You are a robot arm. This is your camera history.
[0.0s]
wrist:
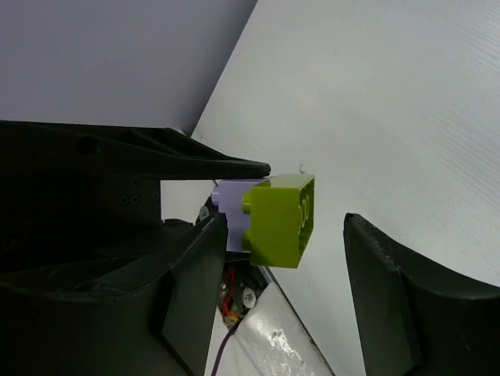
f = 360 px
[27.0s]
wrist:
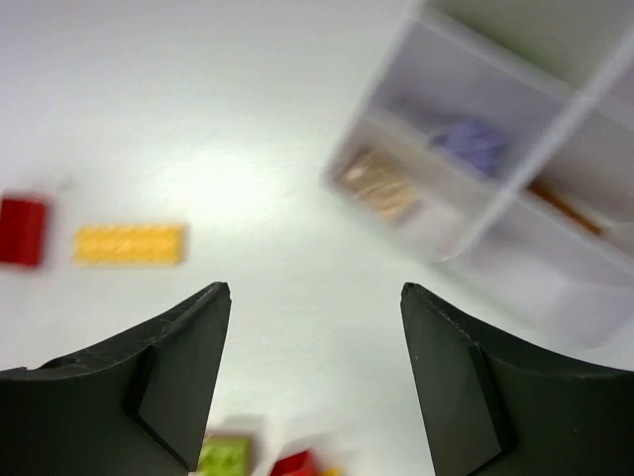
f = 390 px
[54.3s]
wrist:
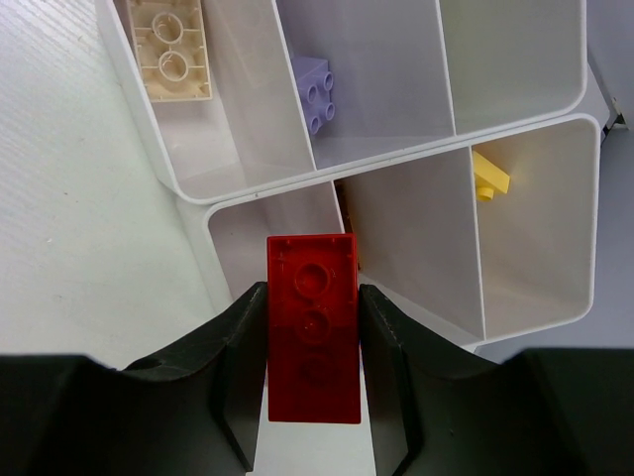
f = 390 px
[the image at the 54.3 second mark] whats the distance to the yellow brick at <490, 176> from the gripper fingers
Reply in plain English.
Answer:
Approximately 4.0 inches.
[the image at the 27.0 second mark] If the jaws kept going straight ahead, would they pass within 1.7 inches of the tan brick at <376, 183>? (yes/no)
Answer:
no
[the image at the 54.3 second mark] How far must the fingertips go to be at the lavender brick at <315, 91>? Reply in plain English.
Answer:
Distance is 3.8 inches.
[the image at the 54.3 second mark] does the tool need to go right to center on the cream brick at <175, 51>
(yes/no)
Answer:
no
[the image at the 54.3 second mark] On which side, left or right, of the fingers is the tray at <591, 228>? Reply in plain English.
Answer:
Confirmed: right.
